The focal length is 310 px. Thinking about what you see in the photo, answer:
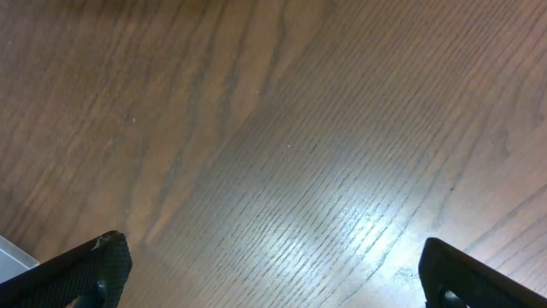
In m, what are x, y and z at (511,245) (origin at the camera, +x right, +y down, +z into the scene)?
(0.203, 0.078, 0.260)

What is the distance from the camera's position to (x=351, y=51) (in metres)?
0.208

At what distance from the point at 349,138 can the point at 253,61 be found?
0.088m

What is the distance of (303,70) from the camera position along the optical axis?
8.22 inches

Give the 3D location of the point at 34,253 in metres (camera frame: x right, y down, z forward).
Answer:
(-0.183, 0.076, 0.230)

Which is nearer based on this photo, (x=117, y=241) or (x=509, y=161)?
(x=117, y=241)

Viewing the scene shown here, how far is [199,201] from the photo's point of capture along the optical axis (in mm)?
229

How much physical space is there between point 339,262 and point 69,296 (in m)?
0.215

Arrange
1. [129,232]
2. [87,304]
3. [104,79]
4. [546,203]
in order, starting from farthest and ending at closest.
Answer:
[546,203] → [129,232] → [104,79] → [87,304]

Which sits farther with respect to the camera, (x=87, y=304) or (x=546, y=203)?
(x=546, y=203)

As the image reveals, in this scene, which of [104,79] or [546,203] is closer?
[104,79]

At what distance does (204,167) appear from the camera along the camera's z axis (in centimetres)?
22.2

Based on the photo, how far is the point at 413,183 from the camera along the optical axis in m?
0.237

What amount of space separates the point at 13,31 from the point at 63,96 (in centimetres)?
4.7

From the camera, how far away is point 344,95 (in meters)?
0.215

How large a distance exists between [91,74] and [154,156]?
0.222 feet

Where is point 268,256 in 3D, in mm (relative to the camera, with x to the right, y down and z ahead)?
(-4, 83, 246)

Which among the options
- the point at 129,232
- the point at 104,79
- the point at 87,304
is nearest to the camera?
the point at 87,304

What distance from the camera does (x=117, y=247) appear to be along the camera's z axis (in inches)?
3.56

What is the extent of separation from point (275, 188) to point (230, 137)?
5.1 cm

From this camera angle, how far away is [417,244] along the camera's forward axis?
0.253 m

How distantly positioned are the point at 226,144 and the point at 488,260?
0.800ft

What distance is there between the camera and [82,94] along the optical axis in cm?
20.2
